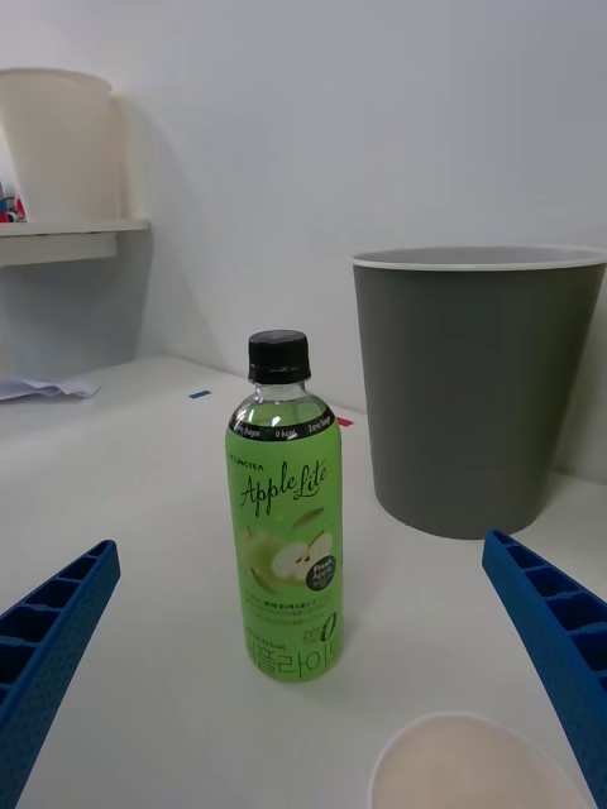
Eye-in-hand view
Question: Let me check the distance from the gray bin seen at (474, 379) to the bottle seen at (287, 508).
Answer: 18.9 centimeters

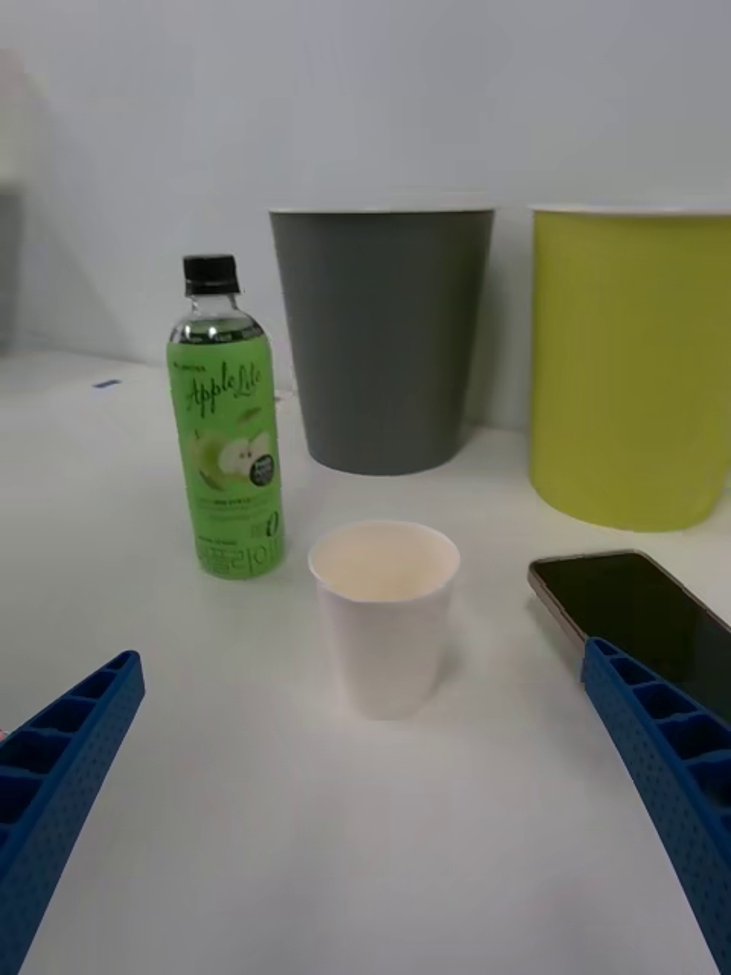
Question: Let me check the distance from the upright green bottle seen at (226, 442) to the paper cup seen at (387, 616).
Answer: 16.3 centimeters

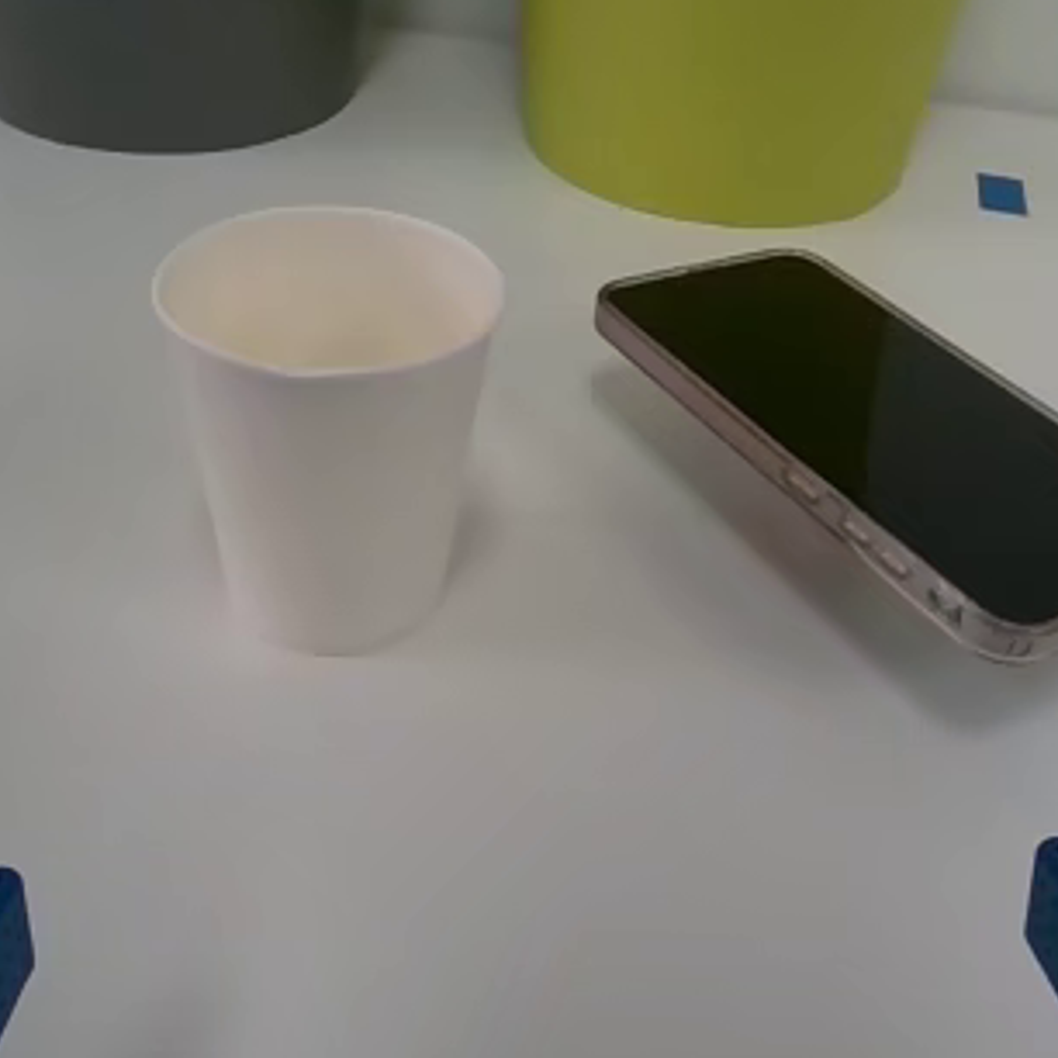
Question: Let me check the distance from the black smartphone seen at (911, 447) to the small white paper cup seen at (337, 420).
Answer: 14.7 centimeters

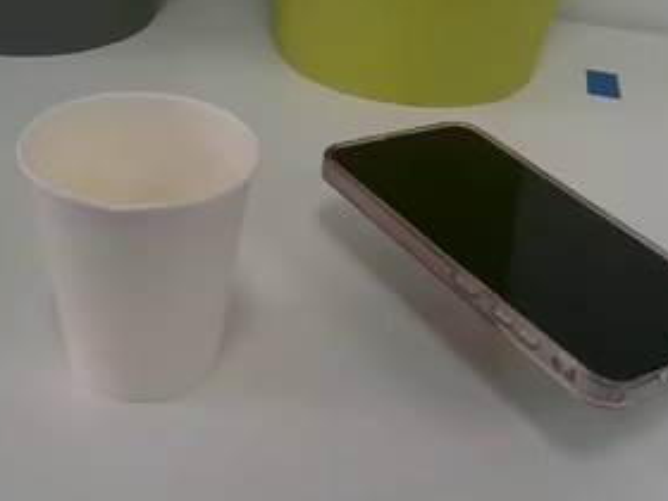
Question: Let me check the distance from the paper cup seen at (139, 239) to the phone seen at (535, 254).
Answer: 14.8 centimeters

